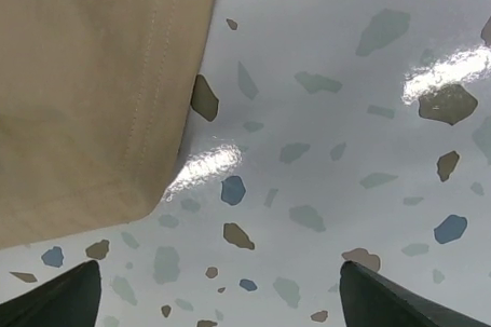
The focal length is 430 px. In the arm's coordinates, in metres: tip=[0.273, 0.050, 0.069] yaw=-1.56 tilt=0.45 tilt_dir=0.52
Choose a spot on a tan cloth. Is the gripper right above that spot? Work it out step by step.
Tan cloth: at (62, 58)
Where the gripper would land: (250, 197)
Gap right in the picture: about -0.079 m
Gap up in the picture: about 0.062 m
Picture right, in the arm's axes = (cos(yaw), sin(yaw)) = (cos(-1.56), sin(-1.56)) = (0.011, -1.000)
Picture up, in the arm's axes = (-sin(yaw), cos(yaw)) = (1.000, 0.011)
Move = gap right * picture right + gap up * picture up = -0.079 * (0.011, -1.000) + 0.062 * (1.000, 0.011) = (0.061, 0.080) m
New position = tip + move = (0.273, 0.050) + (0.061, 0.080) = (0.334, 0.130) m
Length of the move = sqrt(0.061^2 + 0.080^2) = 0.101 m
Lined up (within 0.02 m)? 0.101 >= 0.02, so no
